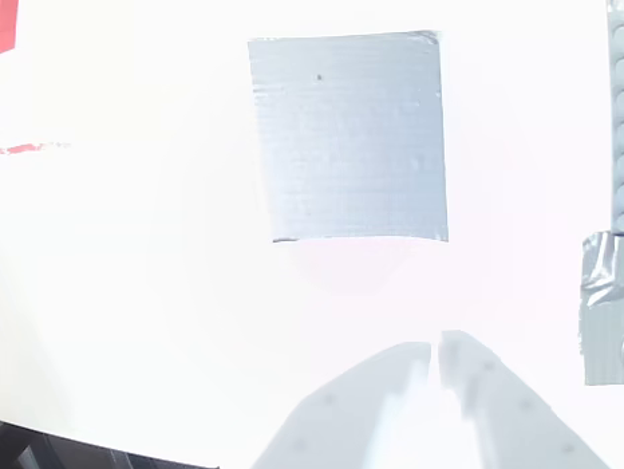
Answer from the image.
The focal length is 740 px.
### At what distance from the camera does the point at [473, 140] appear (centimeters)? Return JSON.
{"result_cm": 18.3}

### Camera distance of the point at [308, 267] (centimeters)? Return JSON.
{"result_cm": 21.3}

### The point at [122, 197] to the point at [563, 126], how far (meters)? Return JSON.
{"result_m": 0.134}

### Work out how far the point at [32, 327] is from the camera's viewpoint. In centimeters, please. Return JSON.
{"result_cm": 26.5}

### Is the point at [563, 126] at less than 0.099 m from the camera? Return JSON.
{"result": false}

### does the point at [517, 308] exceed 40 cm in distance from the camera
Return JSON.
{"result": false}

